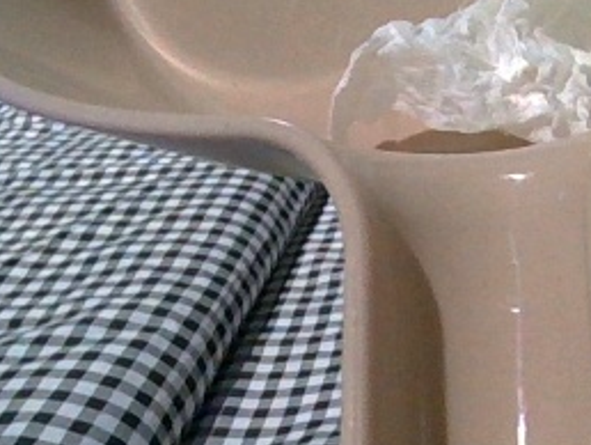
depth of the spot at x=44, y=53 7.3 in
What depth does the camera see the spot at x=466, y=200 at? 4.1 in
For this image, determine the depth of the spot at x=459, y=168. 4.2 in
